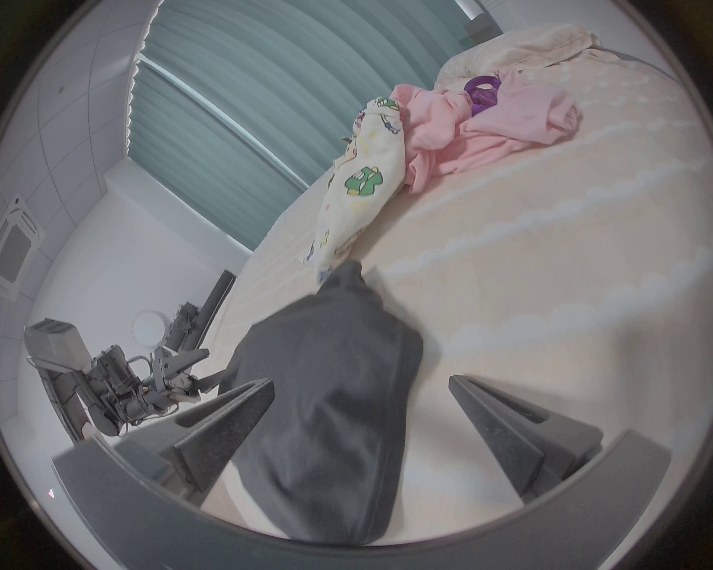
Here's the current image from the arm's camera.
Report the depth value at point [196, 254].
83 inches
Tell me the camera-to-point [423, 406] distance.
4 inches
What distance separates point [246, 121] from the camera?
45 inches
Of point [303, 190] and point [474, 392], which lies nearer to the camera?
Point [474, 392]
